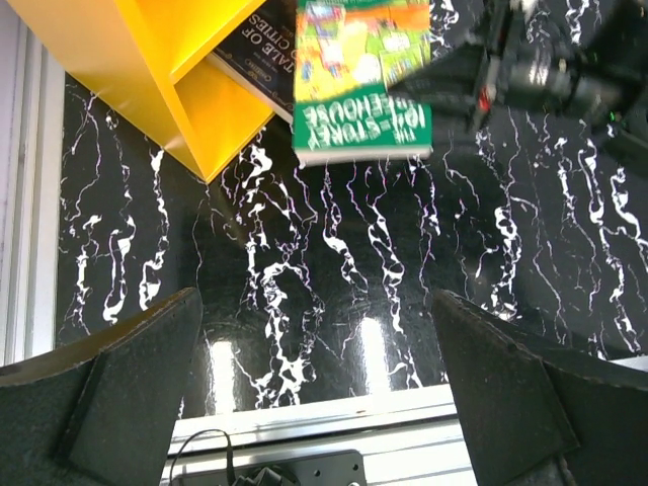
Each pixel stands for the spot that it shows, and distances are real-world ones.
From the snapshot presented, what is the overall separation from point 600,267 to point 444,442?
0.966ft

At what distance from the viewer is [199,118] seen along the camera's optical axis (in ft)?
1.579

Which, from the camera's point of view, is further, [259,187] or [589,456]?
[259,187]

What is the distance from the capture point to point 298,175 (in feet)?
1.608

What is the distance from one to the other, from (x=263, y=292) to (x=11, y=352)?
0.274m

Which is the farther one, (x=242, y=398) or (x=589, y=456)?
(x=242, y=398)

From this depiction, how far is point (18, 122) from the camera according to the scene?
1.577 feet

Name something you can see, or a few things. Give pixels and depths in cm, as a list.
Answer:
- dark book (253, 41): 48.1 cm

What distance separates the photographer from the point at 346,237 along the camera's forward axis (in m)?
0.476

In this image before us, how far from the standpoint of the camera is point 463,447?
0.431 m

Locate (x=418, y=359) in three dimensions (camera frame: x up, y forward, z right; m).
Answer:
(-0.129, 0.449, 0.106)

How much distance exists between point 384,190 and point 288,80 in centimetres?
17.9

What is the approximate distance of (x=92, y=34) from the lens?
0.294m

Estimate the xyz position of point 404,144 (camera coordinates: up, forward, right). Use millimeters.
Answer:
(93, 358, 72)

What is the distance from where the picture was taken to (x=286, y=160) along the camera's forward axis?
49.4cm

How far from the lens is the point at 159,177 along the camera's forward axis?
47.5cm

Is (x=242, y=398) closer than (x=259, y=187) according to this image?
Yes

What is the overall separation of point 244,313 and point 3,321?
0.852 feet
